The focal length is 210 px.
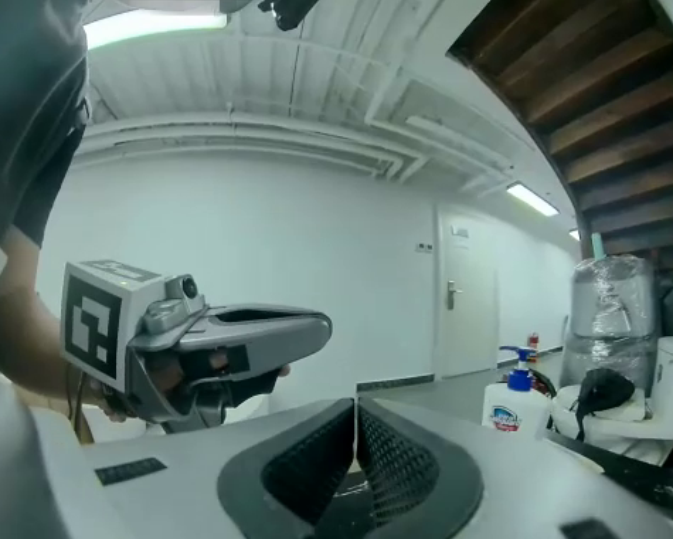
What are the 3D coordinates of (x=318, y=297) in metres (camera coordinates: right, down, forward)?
(-0.164, 0.242, 1.879)

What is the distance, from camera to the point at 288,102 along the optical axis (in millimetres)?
1693

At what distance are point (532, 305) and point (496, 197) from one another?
1.725m

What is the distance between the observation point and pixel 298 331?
149 mm

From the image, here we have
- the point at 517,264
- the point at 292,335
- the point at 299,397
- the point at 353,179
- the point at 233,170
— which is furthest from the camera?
the point at 517,264

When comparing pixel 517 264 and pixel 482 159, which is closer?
pixel 482 159

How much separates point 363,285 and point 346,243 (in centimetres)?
42.9

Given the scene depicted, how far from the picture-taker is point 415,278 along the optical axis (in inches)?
83.38

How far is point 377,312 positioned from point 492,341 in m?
1.676

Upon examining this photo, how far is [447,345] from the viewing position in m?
2.070

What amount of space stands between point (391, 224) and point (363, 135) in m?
0.890

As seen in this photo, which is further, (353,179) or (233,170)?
(353,179)

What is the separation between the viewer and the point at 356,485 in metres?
0.200

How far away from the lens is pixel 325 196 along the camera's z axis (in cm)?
204.6

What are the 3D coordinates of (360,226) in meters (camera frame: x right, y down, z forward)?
(0.230, -0.422, 2.076)

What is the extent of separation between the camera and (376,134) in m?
1.841

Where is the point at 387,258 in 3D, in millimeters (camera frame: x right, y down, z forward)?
(500, -109, 2083)

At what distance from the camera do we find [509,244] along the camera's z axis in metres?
2.537

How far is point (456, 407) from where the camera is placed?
53.08 inches

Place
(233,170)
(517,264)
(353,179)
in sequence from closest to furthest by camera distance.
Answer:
(233,170) < (353,179) < (517,264)

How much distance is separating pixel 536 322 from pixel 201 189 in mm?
4652

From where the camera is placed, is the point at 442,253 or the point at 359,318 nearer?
the point at 359,318

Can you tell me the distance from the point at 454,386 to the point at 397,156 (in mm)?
2322
